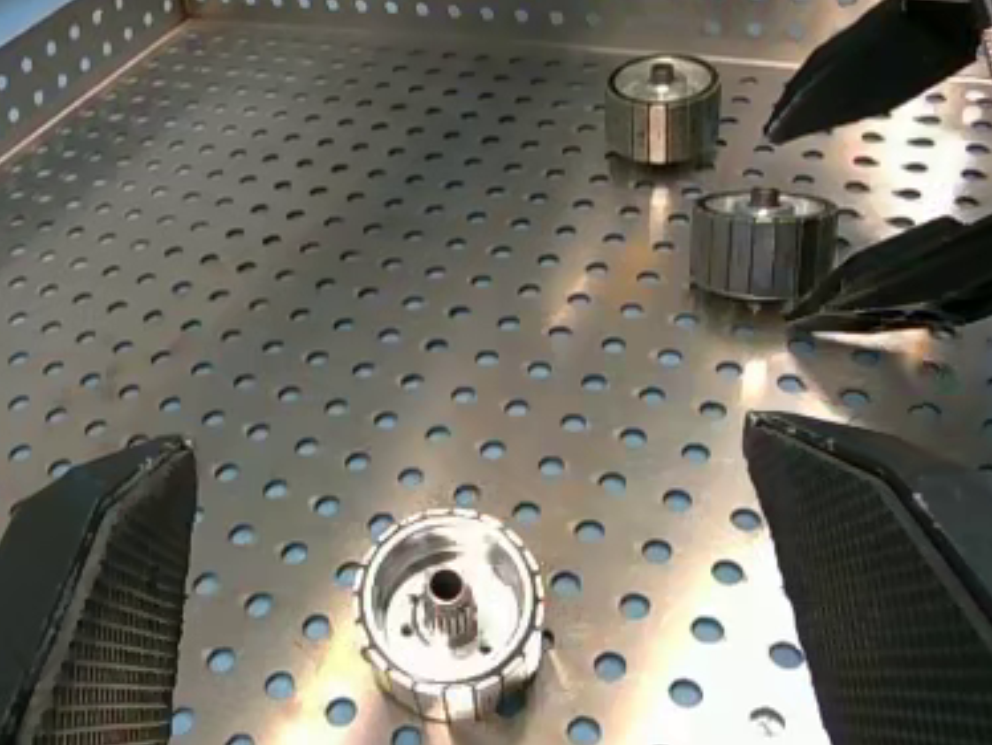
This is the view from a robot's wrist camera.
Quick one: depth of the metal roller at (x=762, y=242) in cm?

25.9 centimetres

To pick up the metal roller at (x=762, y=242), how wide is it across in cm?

3.5 centimetres

